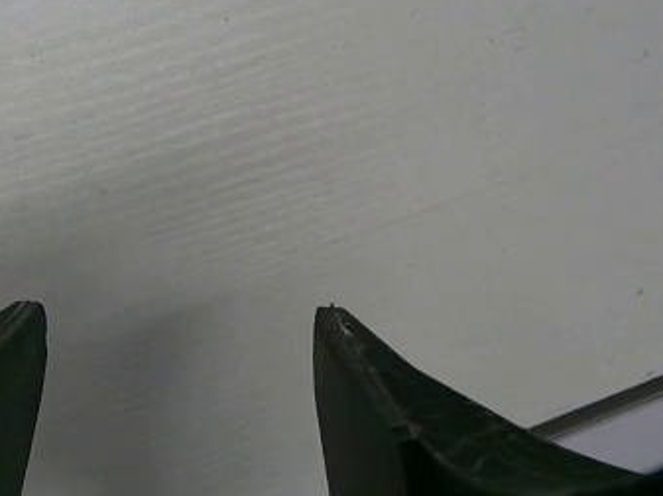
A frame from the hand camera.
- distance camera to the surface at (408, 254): 25.6 centimeters.
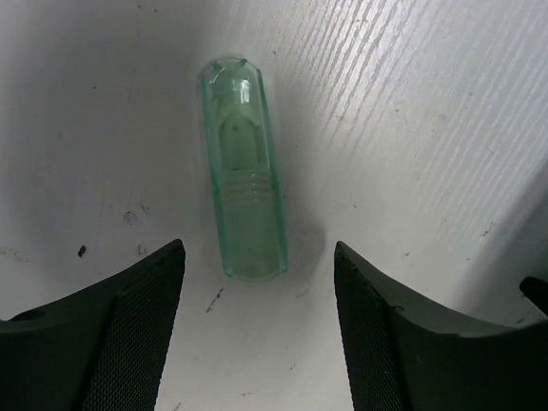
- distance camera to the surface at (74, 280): 16.0 centimeters.
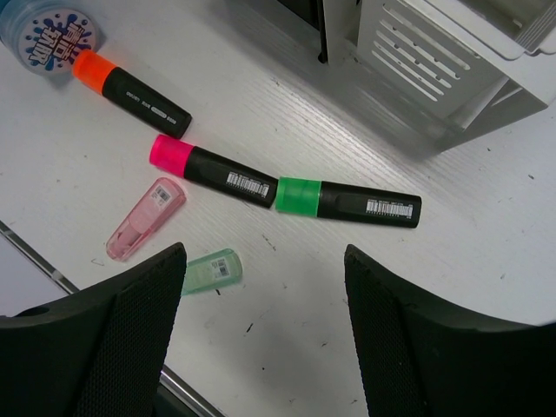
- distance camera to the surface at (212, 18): 26.9 centimeters.
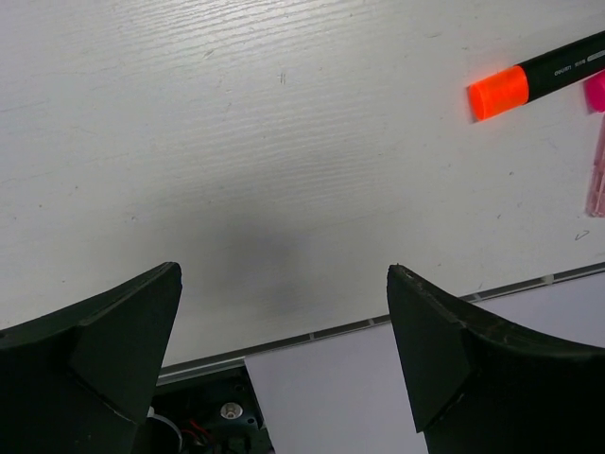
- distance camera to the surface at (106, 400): 9.4 centimeters.
